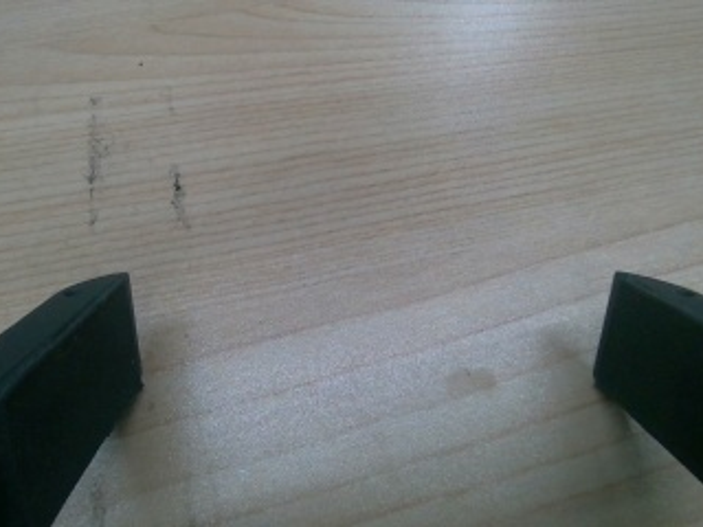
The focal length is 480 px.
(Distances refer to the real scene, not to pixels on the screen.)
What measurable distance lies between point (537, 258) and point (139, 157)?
103 millimetres

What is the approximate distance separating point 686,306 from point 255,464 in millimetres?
78

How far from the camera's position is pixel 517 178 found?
124 millimetres

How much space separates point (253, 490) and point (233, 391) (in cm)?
1.9

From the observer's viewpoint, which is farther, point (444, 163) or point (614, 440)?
point (444, 163)

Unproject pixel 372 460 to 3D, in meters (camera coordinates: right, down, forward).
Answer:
(0.004, 0.039, 0.094)

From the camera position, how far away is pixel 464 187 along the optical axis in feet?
0.40

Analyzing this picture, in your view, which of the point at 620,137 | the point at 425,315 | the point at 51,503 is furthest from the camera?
the point at 620,137

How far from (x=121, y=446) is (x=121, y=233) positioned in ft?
0.16

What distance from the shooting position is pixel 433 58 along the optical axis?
14.0cm

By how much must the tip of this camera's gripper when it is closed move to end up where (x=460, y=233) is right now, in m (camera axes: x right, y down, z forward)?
(0.025, -0.015, 0.002)

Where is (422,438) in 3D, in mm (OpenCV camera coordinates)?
(14, 35, 96)

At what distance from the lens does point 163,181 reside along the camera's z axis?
119 mm

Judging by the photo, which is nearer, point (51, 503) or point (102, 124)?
point (51, 503)

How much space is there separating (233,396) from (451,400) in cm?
4.5

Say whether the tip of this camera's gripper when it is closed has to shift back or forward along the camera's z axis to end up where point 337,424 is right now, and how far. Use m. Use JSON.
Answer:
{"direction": "back", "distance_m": 0.017}

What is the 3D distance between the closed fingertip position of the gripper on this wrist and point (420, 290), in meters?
0.02

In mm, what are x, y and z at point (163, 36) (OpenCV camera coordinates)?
(-57, -69, 140)

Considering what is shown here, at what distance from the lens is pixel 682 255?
0.382 feet

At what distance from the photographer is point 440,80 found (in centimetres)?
13.7

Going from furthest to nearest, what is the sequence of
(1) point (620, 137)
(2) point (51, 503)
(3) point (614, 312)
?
1. (1) point (620, 137)
2. (3) point (614, 312)
3. (2) point (51, 503)

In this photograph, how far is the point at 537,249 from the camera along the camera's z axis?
115mm

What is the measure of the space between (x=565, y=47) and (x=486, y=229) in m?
0.07

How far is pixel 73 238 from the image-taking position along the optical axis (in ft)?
0.36

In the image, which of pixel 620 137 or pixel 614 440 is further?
pixel 620 137

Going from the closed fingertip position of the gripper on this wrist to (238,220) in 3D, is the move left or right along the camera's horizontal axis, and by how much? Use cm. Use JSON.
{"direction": "left", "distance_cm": 2.8}

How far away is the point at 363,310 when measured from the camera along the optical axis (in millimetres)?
107
